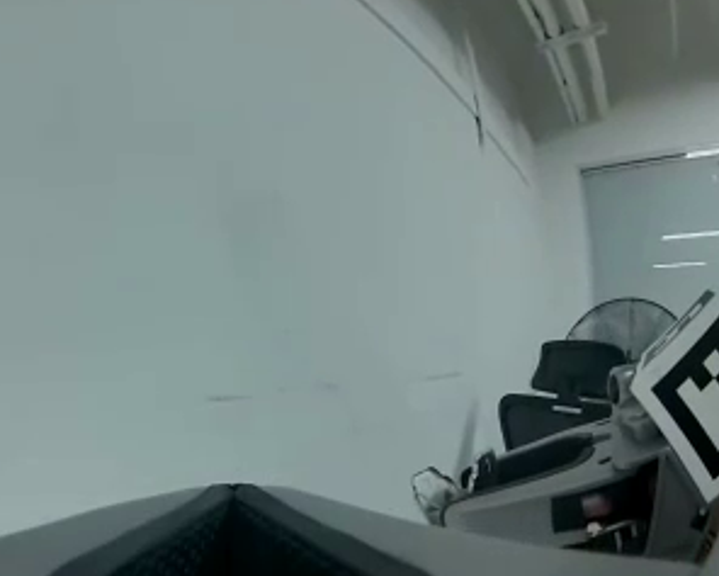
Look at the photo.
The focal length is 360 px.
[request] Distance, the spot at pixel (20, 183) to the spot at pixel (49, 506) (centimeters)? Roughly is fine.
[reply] About 43 cm.
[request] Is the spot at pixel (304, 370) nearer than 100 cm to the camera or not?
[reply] Yes
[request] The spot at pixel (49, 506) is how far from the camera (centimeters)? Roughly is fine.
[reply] Close to 30 cm.
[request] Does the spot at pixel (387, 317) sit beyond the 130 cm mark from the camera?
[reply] No
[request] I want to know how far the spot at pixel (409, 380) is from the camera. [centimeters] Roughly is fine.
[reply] It's about 98 cm away.
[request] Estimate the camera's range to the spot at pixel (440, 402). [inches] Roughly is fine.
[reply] I'd say 45 in.
